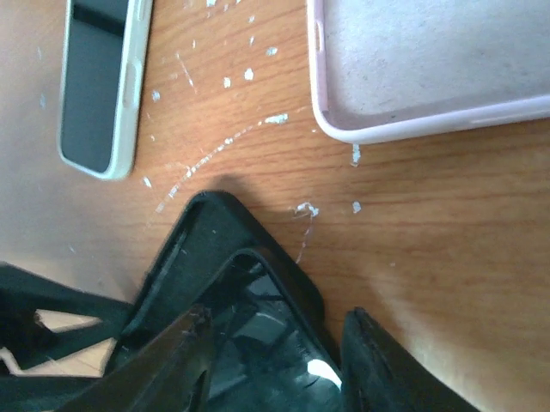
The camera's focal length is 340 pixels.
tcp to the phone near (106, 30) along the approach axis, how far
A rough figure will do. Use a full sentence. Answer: Along the tool axis, the phone near (106, 30) sits beyond the tool tip by 0.13 m.
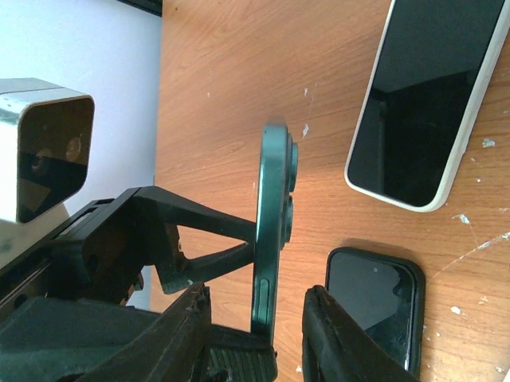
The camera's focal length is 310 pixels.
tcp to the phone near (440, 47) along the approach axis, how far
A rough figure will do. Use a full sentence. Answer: Along the tool axis, the phone near (440, 47) sits beyond the tool tip by 0.14 m.
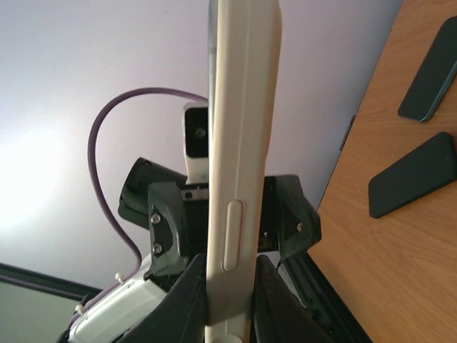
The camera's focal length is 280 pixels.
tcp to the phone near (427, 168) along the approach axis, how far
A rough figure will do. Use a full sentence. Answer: Along the tool axis, the phone near (427, 168) sits beyond the tool tip by 0.24 m.
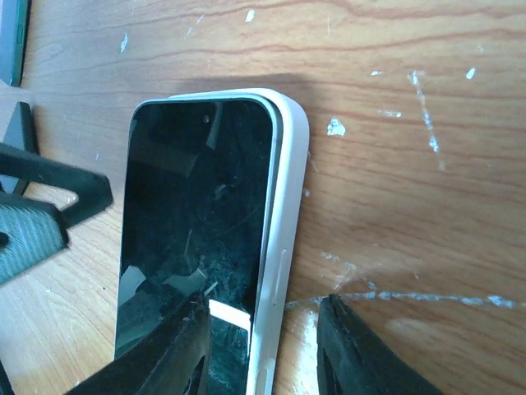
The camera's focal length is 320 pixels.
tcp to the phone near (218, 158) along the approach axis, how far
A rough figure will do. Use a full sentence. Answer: Along the tool axis, the phone near (218, 158) sits beyond the tool tip by 0.03 m.
